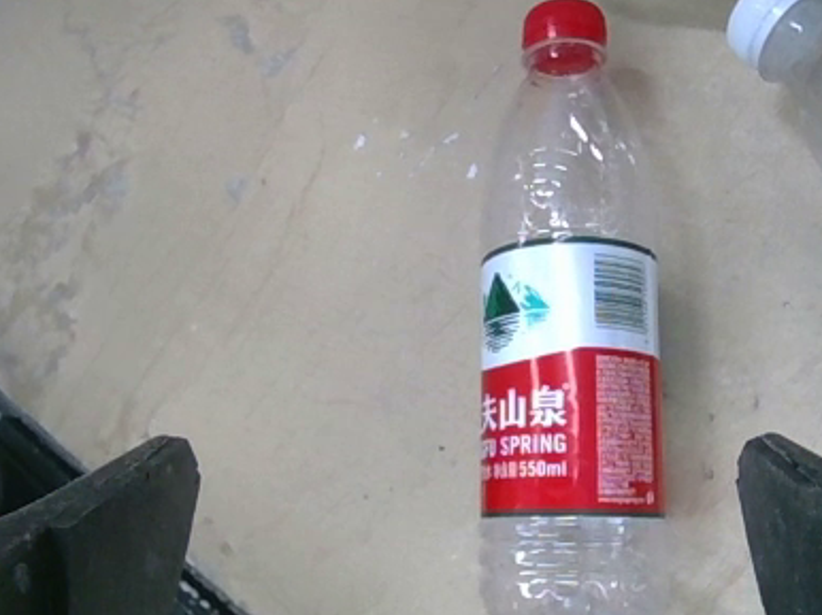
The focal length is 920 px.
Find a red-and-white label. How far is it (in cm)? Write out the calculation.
Position in the image: (573, 443)
Edges: (569, 241), (573, 511)
Apparent span = sqrt((573 - 569)^2 + (511 - 241)^2) = 270 px
Actual span: about 8.7 cm
Distance = focal length * actual span / apparent span = 920 * 8.7 / 270 = 29.6 cm
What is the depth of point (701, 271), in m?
0.34
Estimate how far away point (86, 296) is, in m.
0.55
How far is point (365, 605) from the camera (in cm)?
39.7
